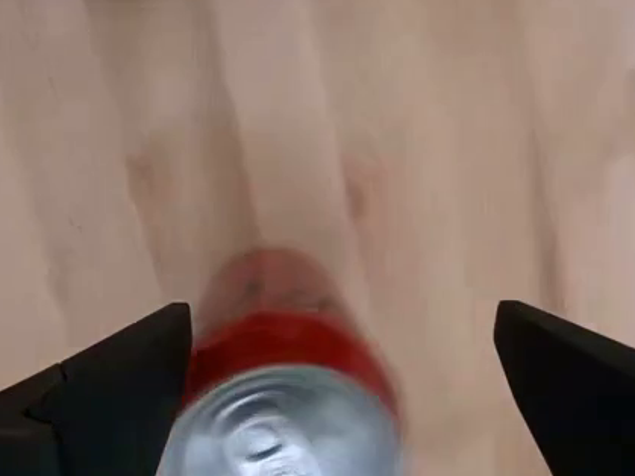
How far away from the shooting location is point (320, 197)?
22.5 centimetres

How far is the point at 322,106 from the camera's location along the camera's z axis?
0.220 m

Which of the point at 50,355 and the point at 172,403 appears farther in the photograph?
the point at 50,355

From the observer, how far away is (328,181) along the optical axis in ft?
0.736

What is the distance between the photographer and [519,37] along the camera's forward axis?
0.732ft

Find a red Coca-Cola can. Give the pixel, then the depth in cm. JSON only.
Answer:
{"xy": [278, 400], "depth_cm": 11.0}

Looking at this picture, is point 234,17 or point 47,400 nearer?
point 47,400

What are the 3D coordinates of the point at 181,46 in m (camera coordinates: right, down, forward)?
(-0.059, -0.083, 0.211)

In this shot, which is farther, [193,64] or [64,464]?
[193,64]

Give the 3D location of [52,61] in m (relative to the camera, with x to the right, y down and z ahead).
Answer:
(-0.114, -0.076, 0.207)

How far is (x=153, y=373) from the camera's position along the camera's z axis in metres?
0.085

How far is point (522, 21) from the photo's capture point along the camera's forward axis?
0.223m

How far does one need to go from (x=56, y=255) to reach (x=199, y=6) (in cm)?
12.7

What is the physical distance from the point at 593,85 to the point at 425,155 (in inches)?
3.35

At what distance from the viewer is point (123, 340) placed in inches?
3.29

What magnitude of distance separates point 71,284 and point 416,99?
17.7cm

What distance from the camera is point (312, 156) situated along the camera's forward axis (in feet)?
0.729

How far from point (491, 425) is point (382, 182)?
0.133 m
